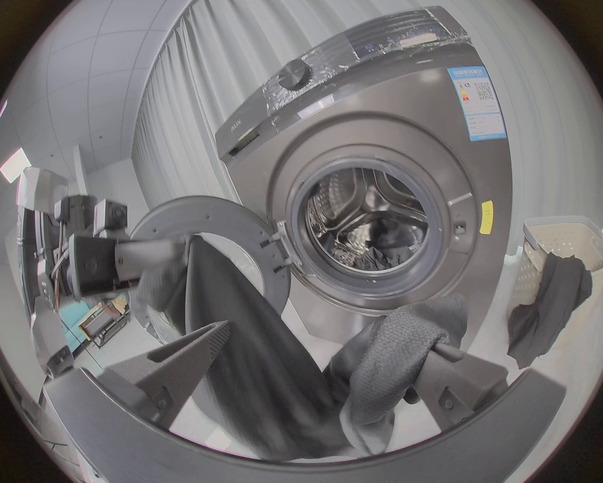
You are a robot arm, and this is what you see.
Please tell me the depth of pixel [284, 172] as seen from the camera. Measure in inches. Digits only.
=> 13.6
4.2 inches — is pixel [367, 150] closer than that to the camera?
=> nope
What is the range offset of pixel [293, 219] behind pixel [335, 144]? Measure in inches. Digits only.
=> 5.1
the depth at pixel [349, 280]? Measure in inches. Digits only.
=> 17.0
Looking at this photo, what's the depth of pixel [267, 93]? Measure in inches. Digits only.
=> 10.1
How far does pixel [325, 349] lie from the point of view of this shot? Measure in inches. Digits only.
=> 23.2
Straight-line distance, pixel [284, 172] to pixel [267, 93]? Measure in inches. Digits only.
=> 6.8
